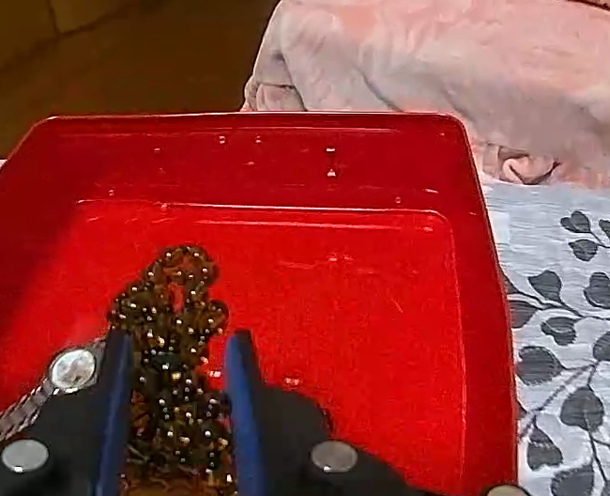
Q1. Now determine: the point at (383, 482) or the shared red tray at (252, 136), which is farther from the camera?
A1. shared red tray at (252, 136)

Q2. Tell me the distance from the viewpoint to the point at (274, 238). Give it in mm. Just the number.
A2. 331

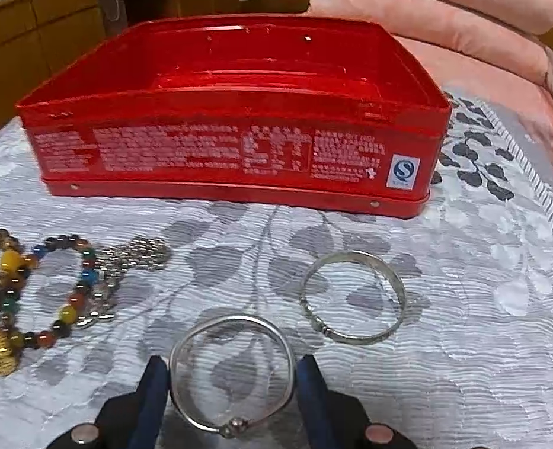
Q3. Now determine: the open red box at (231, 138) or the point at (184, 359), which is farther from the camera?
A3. open red box at (231, 138)

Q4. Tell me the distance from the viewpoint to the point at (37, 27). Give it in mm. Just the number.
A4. 1157

